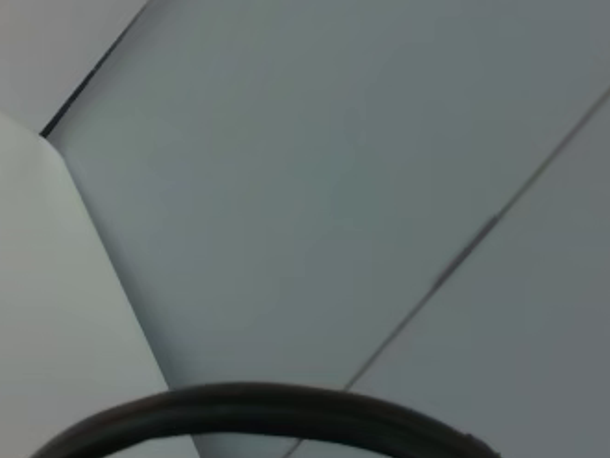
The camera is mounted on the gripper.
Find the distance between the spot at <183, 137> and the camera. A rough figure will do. 75 centimetres.
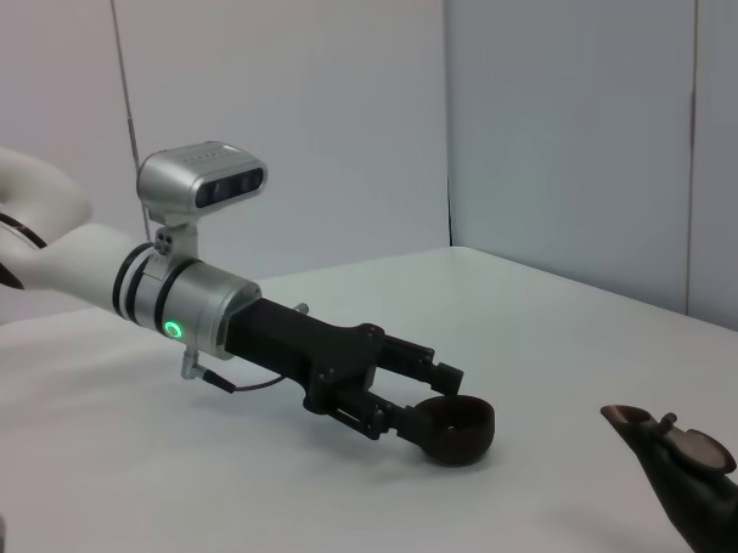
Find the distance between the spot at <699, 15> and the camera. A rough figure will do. 63 centimetres.
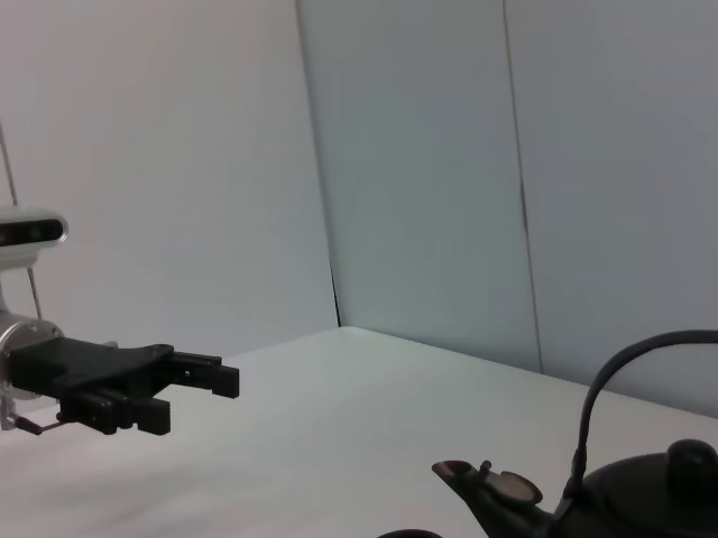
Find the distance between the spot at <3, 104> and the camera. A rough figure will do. 78 centimetres.
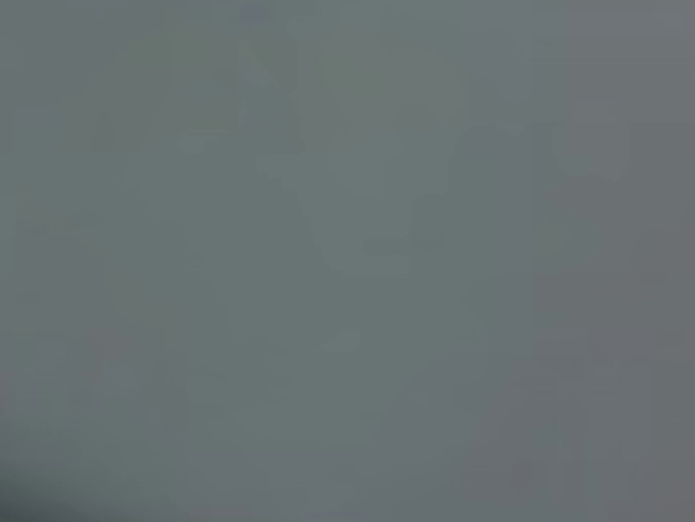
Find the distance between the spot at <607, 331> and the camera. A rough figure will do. 47 centimetres.
